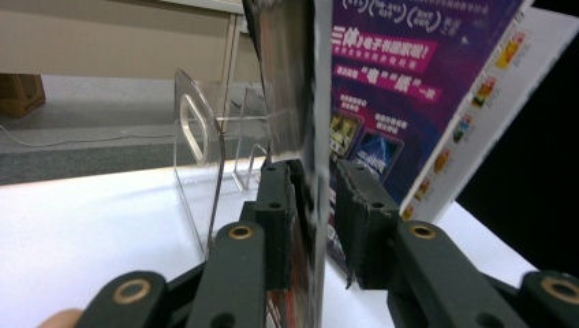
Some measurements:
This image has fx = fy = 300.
**Question:** Tell me how far into the scene the spot at pixel (x=60, y=93) sits, measured from the camera. (in mm)
**Answer:** 1760 millimetres

**Question:** Looking at this photo, what's the depth of the spot at pixel (x=7, y=170) in mm?
**Answer:** 1183 millimetres

**Question:** Work out how far the spot at pixel (x=413, y=18) is from the camera's viewpoint. (in mm)
**Answer:** 235 millimetres

**Question:** The spot at pixel (x=153, y=153): more than 1000 millimetres from the lens or not? Return a boolean.
**Answer:** true

**Question:** please estimate depth for the spot at pixel (x=527, y=34)
(in mm)
**Answer:** 231 millimetres

